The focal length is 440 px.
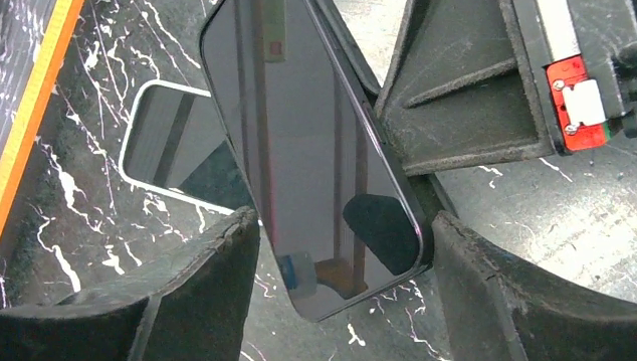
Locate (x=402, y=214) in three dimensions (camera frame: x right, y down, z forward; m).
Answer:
(0.027, 0.011, 0.138)

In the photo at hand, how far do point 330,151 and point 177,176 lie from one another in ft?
0.580

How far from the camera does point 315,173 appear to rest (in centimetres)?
16.4

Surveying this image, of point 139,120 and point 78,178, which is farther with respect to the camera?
point 78,178

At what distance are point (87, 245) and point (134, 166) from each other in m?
0.075

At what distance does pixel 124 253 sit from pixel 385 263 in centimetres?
24.6

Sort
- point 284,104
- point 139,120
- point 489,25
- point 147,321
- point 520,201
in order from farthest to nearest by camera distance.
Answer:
point 139,120 → point 520,201 → point 284,104 → point 489,25 → point 147,321

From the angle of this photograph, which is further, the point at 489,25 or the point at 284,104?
the point at 284,104

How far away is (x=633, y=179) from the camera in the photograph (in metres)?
0.231

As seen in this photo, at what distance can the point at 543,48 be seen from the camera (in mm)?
88

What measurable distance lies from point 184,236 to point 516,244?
0.722 ft

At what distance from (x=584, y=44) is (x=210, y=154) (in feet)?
0.829

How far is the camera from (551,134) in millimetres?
92

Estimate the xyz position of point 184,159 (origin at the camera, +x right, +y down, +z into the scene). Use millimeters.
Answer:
(-91, -15, 303)

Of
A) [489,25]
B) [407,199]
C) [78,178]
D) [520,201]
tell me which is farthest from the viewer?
[78,178]

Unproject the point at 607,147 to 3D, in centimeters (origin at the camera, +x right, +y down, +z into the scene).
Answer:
(16.6, -1.9, 23.5)

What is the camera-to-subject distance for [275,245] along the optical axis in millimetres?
181

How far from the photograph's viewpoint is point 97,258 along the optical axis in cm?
33.4

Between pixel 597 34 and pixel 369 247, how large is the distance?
94 millimetres

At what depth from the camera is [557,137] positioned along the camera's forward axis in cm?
9.2

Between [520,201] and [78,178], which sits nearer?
[520,201]

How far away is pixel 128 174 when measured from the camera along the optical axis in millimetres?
318

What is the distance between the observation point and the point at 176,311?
0.082m
